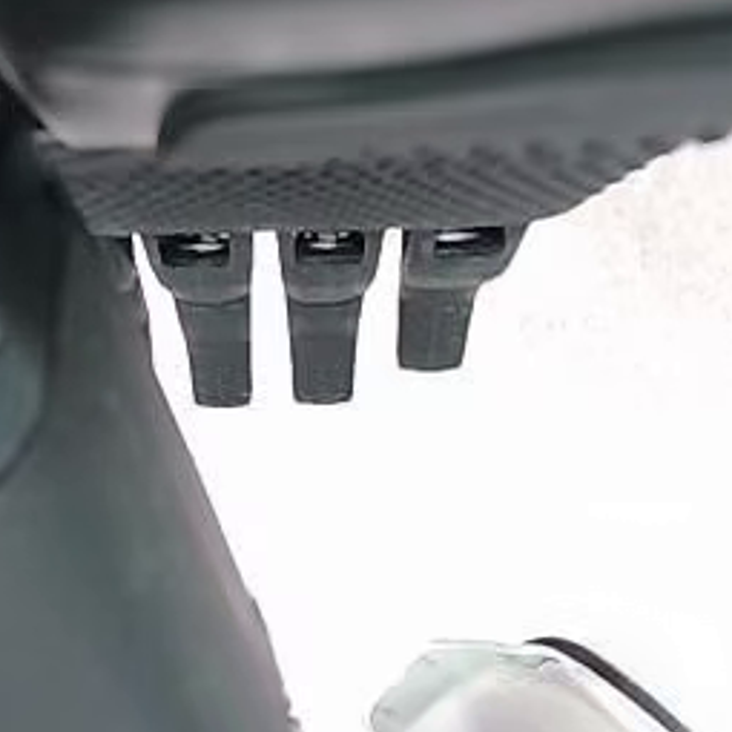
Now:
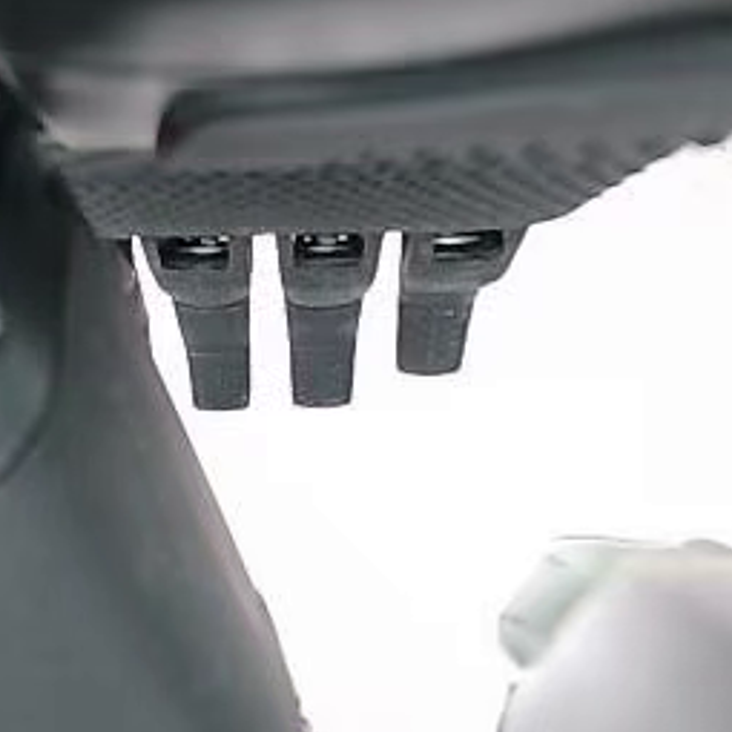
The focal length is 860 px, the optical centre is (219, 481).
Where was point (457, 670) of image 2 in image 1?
[341, 707]
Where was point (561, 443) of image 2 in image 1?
[459, 505]
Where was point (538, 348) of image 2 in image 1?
[449, 413]
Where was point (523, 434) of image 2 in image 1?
[427, 493]
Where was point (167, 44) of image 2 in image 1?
on the gripper
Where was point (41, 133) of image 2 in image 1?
on the gripper
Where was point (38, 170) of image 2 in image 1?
on the gripper
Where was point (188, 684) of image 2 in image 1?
on the gripper
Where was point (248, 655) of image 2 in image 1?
on the gripper
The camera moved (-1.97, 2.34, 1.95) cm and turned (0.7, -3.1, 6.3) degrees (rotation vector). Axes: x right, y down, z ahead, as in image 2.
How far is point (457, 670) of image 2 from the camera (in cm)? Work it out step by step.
Match in image 1: (341, 707)
Lens distortion: small
Corrected for the turn = (341, 707) rotated by (-0.7, 3.1, -6.3) degrees = (414, 703)
Shift in x = 414 - 457 = -43 px
Pixels from centre = 414 - 219 = 195 px
Depth = (focal length * move right - pixels from centre * move ahead) / shift = (860 * (-1.97) - 195 * 1.95) / (-43) = (-1694.2 - 380.25) / (-43) = -2074.45 / (-43) = 48.2 cm
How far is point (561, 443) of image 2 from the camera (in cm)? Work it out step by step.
Match in image 1: (459, 505)
Lens distortion: small
Corrected for the turn = (459, 505) rotated by (-0.7, 3.1, -6.3) degrees = (512, 486)
Shift in x = 512 - 561 = -49 px
Pixels from centre = 512 - 219 = 293 px
Depth = (focal length * move right - pixels from centre * move ahead) / shift = (860 * (-1.97) - 293 * 1.95) / (-49) = (-1694.2 - 571.35) / (-49) = -2265.55 / (-49) = 46.2 cm
